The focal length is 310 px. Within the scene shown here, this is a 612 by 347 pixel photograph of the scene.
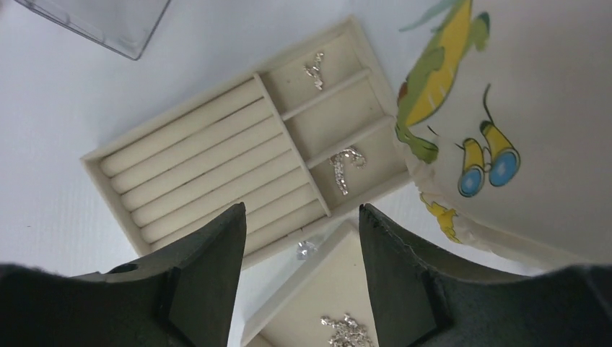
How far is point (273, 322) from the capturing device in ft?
0.895

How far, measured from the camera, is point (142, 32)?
0.241 meters

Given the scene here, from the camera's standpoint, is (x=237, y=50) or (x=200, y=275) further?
(x=237, y=50)

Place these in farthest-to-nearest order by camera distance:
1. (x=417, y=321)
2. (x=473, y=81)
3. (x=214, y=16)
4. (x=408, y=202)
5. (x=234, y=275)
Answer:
1. (x=408, y=202)
2. (x=214, y=16)
3. (x=234, y=275)
4. (x=473, y=81)
5. (x=417, y=321)

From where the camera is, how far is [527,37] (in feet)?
0.254

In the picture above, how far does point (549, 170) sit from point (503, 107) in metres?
0.021

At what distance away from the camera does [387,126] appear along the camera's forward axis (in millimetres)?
260

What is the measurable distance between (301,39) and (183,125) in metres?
0.116

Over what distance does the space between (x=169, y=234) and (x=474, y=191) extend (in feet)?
0.726

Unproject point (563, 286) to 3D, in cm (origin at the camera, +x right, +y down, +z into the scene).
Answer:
(3.0, 1.3, 3.6)

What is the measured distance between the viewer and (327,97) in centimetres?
25.5

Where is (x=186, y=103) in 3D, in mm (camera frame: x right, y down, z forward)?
(-91, -54, 239)

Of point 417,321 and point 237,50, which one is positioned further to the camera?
point 237,50

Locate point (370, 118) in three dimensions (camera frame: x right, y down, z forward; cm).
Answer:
(5.5, -4.7, 25.9)

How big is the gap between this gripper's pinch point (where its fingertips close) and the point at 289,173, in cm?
11.3

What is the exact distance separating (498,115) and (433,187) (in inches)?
2.20

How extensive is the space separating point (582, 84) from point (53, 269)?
350 millimetres

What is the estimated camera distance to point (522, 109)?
8.4cm

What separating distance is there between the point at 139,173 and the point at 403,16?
246 mm

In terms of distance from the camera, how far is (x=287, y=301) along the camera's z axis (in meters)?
0.261

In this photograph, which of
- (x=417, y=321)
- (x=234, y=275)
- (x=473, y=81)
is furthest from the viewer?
(x=234, y=275)

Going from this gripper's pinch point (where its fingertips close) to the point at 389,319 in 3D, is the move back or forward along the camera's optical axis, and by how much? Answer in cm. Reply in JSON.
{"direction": "back", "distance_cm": 5.3}

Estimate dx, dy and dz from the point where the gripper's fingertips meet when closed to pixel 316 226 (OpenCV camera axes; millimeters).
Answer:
(12, 27, 114)

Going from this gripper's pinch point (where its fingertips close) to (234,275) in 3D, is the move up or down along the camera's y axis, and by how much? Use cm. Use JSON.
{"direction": "down", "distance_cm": 2.3}

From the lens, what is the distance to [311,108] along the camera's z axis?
256 mm

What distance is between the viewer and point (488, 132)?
3.82 inches

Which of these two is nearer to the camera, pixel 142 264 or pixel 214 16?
pixel 142 264
